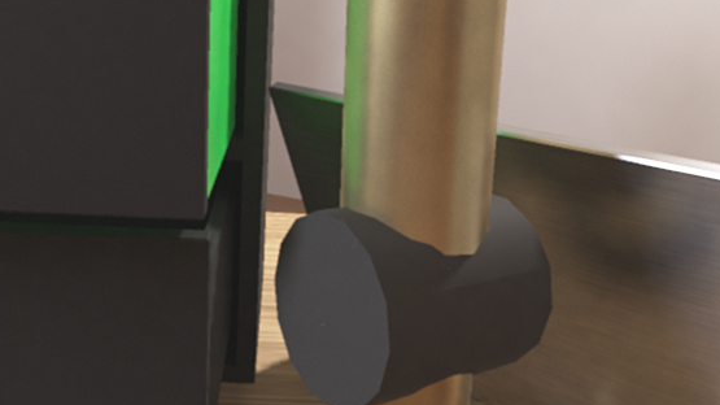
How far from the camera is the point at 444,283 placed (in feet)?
0.888

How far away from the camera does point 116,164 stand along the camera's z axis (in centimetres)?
27.2

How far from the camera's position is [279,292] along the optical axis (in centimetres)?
31.1

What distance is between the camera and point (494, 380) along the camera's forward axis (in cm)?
45.4

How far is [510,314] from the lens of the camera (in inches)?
11.41

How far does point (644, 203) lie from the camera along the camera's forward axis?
314 mm

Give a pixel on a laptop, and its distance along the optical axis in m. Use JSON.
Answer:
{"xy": [693, 322], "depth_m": 0.331}
